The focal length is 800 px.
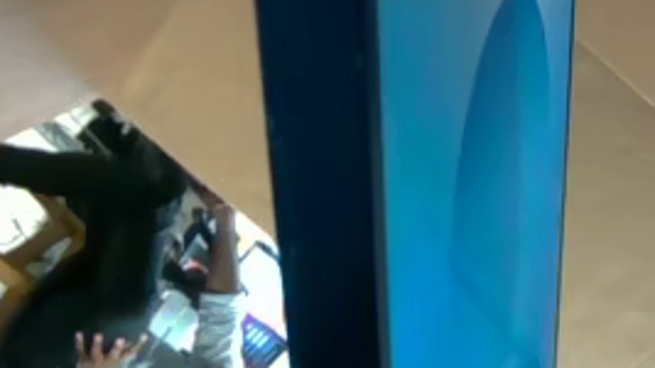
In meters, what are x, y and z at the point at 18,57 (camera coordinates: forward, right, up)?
(0.698, -0.253, 0.104)

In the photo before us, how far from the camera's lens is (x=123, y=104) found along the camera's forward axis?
3.339 feet

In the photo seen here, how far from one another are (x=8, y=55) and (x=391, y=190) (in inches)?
26.60

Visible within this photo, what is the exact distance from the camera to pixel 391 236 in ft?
0.20

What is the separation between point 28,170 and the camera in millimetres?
2092

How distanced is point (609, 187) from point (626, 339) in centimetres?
18.4

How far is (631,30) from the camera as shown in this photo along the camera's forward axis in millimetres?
772

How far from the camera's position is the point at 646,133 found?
796 millimetres

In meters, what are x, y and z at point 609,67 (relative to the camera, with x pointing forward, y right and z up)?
(0.791, 0.289, 0.120)

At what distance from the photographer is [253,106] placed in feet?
3.14

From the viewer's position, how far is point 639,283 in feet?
2.78

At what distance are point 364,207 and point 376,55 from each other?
11 mm

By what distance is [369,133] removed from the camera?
0.186 ft

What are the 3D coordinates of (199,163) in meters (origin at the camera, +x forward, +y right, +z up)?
(1.012, -0.153, 0.025)

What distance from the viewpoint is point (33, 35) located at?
688 mm
